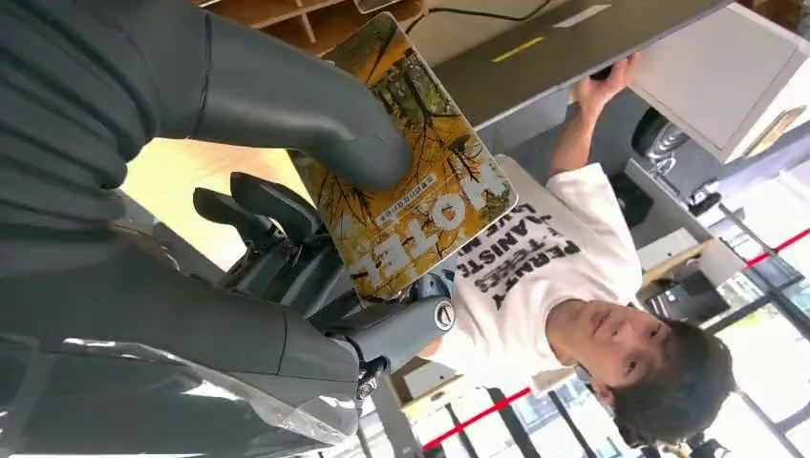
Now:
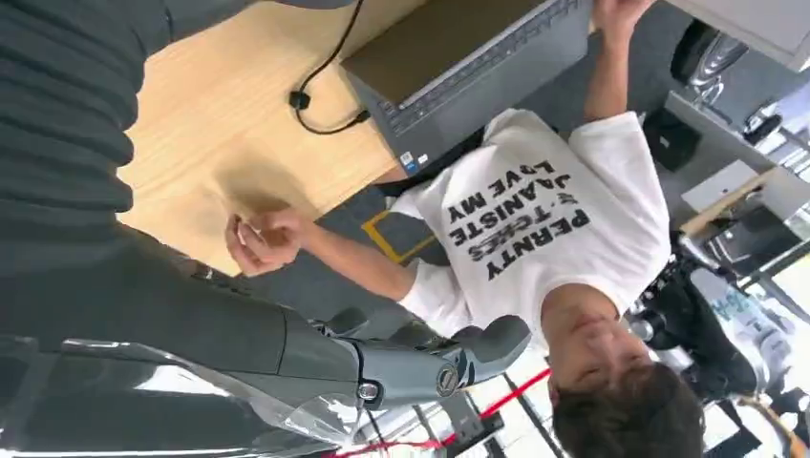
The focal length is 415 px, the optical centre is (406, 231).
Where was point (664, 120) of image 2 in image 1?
[622, 183]
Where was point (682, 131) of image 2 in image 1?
[637, 195]
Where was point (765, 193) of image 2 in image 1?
[703, 261]
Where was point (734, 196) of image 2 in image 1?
[676, 259]
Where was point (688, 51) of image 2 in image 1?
[646, 129]
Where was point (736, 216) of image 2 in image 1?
[678, 278]
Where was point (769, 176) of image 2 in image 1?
[707, 246]
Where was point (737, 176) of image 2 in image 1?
[681, 242]
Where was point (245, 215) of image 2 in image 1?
hidden
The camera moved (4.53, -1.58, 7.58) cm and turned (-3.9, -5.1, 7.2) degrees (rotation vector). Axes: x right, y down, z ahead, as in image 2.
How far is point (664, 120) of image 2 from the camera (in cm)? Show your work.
Same point in image 1: (622, 183)
Lens distortion: small
With the camera's turn undone = (622, 183) rotated by (3.9, 5.1, -7.2) degrees = (664, 120)
Disparity in x = 664 - 664 = 0 px, too small to triangulate
Depth ≈ 268.2 cm
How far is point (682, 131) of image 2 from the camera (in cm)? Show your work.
Same point in image 1: (637, 195)
Lens distortion: small
With the camera's turn undone = (637, 195) rotated by (3.9, 5.1, -7.2) degrees = (682, 130)
Disparity in y = 130 - 131 = -1 px, too small to triangulate
Depth ≈ 260.3 cm
